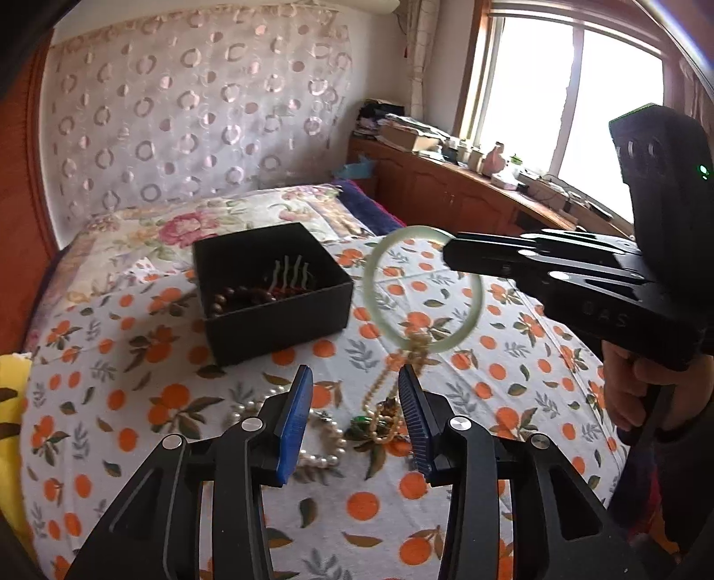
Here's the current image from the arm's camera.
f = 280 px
For this image, determine the depth of pixel x=218, y=109. [feet]
4.4 feet
From this vantage point, how far off is pixel x=290, y=157 (feet)?
6.1 feet
Seen from the camera, which is farther off, pixel x=422, y=451 or pixel x=179, y=383?
Pixel x=179, y=383
how far away is pixel x=169, y=220 from pixel x=247, y=90
[feet]
3.9 feet
Tell me how far into the scene pixel x=247, y=90 sits, measured from the camera. [feet]
4.5 feet
Which one is farther, camera-wise: pixel x=169, y=220 or pixel x=440, y=150?
Pixel x=440, y=150
Pixel x=179, y=383 and pixel x=422, y=451: distance (feet)?
0.7 feet
